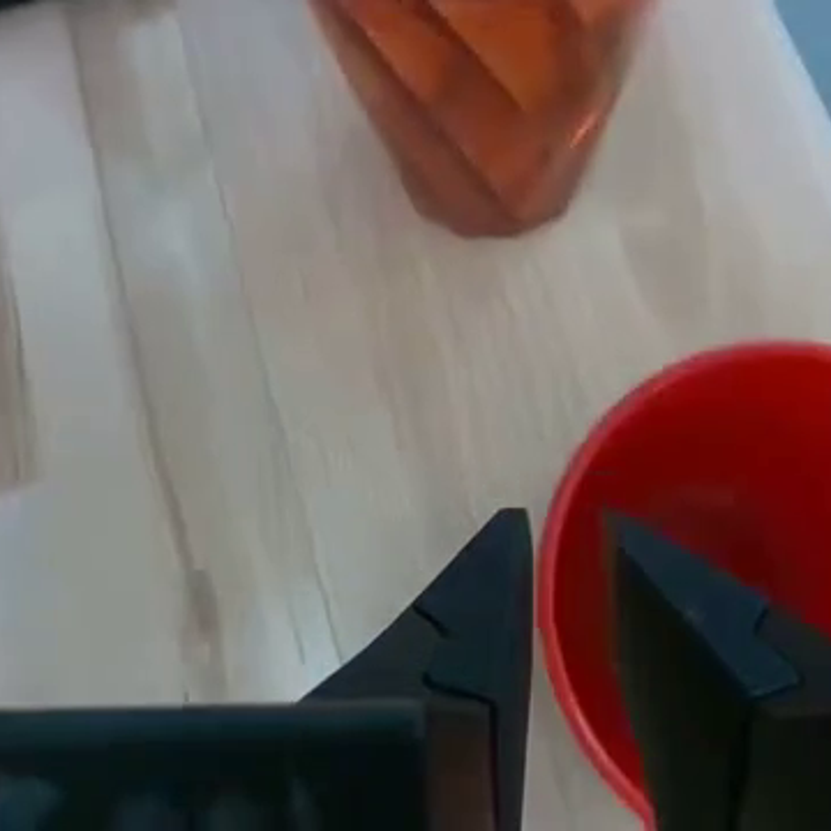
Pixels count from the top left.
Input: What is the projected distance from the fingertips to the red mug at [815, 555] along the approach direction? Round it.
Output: 0.05m.
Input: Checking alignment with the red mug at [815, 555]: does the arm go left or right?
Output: Right.
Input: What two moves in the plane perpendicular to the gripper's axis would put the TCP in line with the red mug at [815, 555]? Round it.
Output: 0.06m to the right / 0.04m down.
